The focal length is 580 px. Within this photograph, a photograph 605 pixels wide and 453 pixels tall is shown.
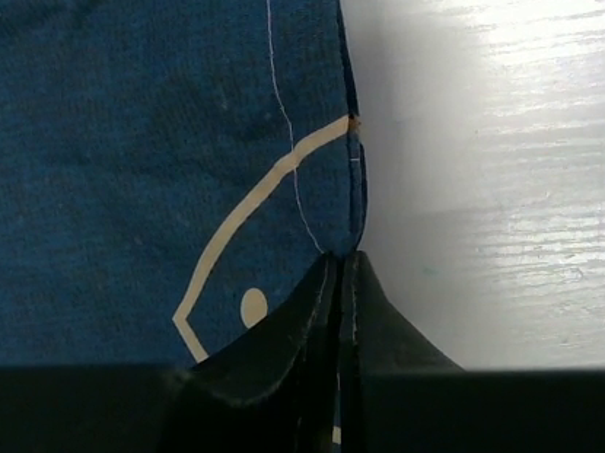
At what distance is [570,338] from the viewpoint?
0.539ft

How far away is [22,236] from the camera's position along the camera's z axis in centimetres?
19.1

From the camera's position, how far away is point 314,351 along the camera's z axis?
0.285 ft

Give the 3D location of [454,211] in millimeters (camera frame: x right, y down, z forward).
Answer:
(43, -4, 161)

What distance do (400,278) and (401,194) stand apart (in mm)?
26

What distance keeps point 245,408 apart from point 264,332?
51 mm

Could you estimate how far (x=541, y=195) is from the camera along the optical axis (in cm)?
15.5

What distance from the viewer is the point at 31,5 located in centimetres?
17.0

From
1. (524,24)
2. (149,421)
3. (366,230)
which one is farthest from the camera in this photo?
(366,230)

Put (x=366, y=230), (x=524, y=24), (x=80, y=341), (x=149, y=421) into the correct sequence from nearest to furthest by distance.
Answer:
(x=149, y=421), (x=524, y=24), (x=366, y=230), (x=80, y=341)

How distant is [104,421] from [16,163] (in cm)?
17.2

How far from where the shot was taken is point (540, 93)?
0.147 metres

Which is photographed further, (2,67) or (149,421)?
(2,67)

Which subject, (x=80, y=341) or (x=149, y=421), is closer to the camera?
(x=149, y=421)

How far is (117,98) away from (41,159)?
0.033 meters

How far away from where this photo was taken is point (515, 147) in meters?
0.153

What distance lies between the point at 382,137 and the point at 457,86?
25 mm

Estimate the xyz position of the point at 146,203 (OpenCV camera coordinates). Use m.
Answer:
(-0.046, -0.007, 0.178)

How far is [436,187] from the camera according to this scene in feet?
0.525

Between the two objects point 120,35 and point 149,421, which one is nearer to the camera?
point 149,421

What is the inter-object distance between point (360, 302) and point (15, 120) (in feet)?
0.429

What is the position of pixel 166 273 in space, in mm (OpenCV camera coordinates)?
(-41, 14, 184)

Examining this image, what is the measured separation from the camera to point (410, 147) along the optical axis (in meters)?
0.158
